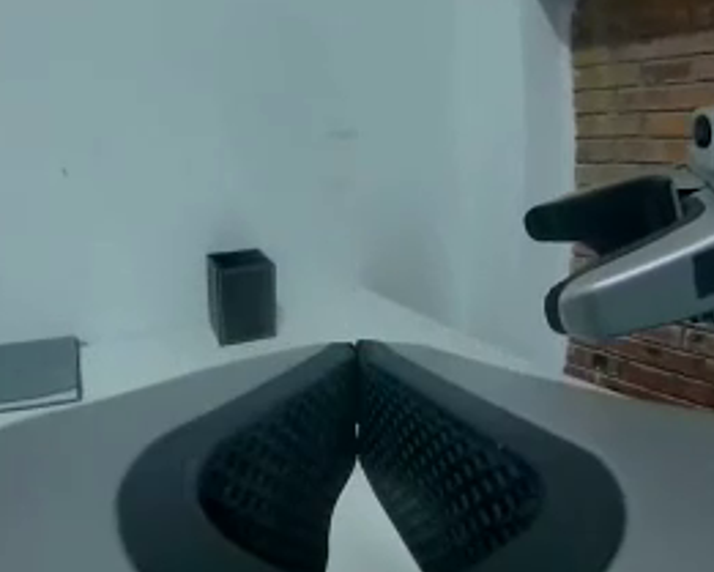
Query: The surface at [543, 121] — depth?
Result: 87.0 cm
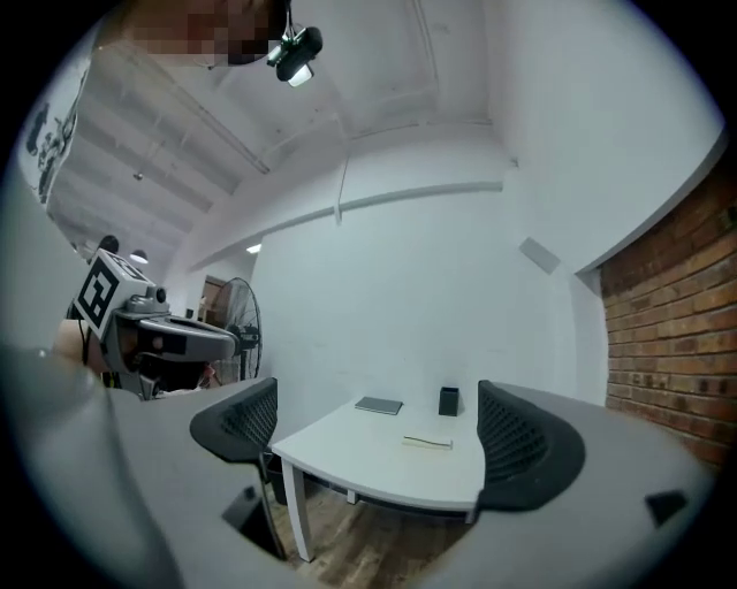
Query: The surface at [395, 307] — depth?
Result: 107.6 cm
